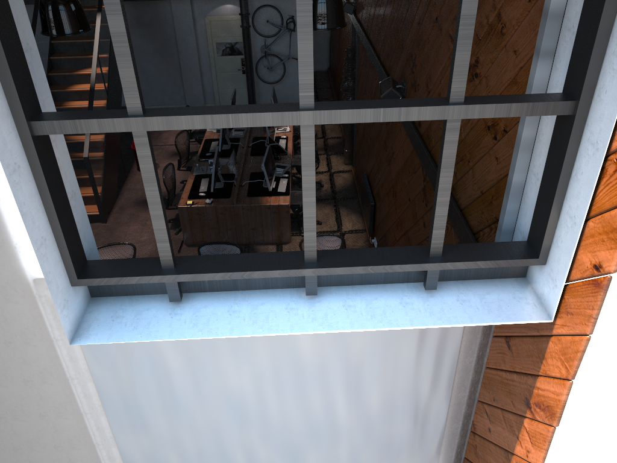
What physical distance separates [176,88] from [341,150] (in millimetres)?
4873

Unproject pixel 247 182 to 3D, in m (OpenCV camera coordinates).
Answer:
(-1.01, -0.81, 8.91)

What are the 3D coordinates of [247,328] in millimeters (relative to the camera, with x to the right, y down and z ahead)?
(-300, 474, 2619)

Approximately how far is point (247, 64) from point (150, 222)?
5.29 m

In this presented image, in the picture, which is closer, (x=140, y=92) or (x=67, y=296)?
(x=140, y=92)

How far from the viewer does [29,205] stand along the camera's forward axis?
2.22 metres

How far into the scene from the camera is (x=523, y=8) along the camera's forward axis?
2814mm

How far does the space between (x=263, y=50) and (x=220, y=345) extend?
35.6 ft

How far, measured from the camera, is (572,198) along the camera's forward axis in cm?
238

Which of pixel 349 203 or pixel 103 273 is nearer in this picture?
pixel 103 273

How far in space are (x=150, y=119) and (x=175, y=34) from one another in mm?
11730

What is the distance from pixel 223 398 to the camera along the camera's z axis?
12.1ft

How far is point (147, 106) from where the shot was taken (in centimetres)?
1374

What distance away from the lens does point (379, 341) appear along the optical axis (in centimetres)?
346

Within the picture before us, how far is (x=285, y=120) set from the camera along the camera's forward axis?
2.20 m

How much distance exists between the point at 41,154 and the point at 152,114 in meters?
0.51

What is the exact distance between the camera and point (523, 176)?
2828mm

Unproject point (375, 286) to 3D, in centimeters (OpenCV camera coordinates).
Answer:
(36, 29, 286)

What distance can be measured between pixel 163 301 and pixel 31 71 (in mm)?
1244

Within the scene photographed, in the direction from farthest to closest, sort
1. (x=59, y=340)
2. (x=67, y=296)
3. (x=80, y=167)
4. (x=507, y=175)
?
1. (x=80, y=167)
2. (x=59, y=340)
3. (x=507, y=175)
4. (x=67, y=296)

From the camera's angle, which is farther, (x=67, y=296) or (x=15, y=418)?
(x=15, y=418)

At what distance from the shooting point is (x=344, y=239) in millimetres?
8776

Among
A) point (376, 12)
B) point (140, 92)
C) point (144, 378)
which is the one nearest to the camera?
point (140, 92)
